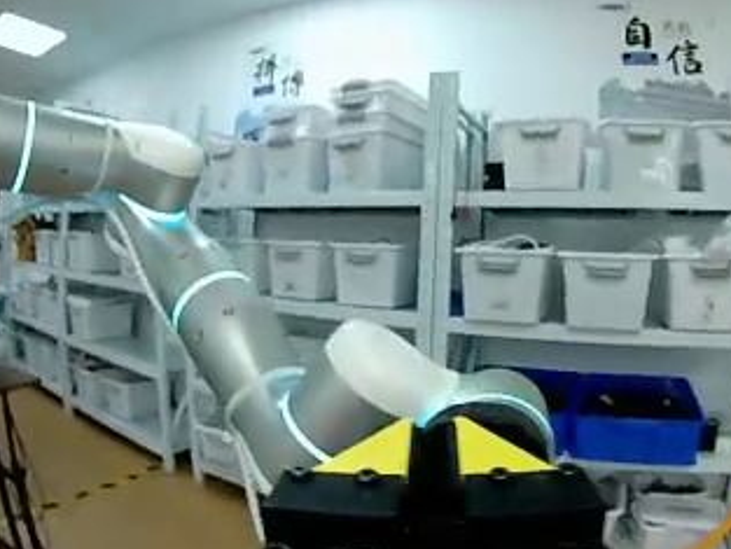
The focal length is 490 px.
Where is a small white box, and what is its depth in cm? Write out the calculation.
Location: (372, 272)
Edge pixels: (374, 244), (374, 307)
Span in pixels = 307 - 244 = 63 px
Real span: about 22.7 cm
Depth = focal length * real span / span in pixels = 490 * 22.7 / 63 = 176.6 cm
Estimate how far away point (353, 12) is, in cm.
243.0
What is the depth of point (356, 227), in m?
2.252
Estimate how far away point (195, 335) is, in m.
0.423
